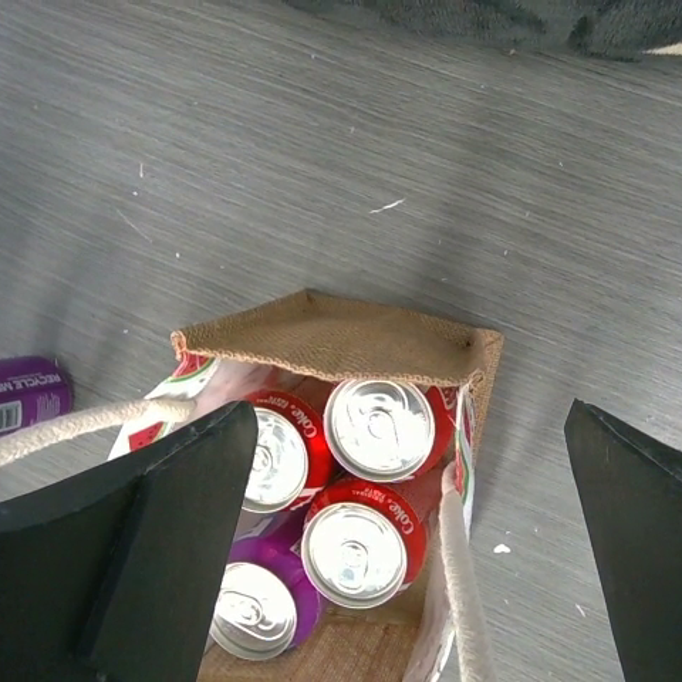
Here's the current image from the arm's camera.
Query: how much further does the gripper need to advance to be level with the purple beverage can at x=16, y=391
1) 6 cm 2) 14 cm 3) 9 cm
Result: 2
Query: Straight-line distance, gripper fingertips to the canvas bag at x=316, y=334?
1) 4 cm 2) 6 cm 3) 13 cm 4) 9 cm
Result: 3
Query: how far sideways is the drink can at x=365, y=539 from the tool tip
1) right by 2 cm 2) left by 2 cm
Result: 2
Query: Work out how far the drink can at x=365, y=539 is from the camera's viewpoint.
1) 46 cm 2) 27 cm 3) 9 cm 4) 16 cm
Result: 2
Query: Where is the purple beverage can at x=16, y=391 left-right relative to the gripper fingers, and how far?
1) left by 28 cm 2) right by 28 cm
Result: 1
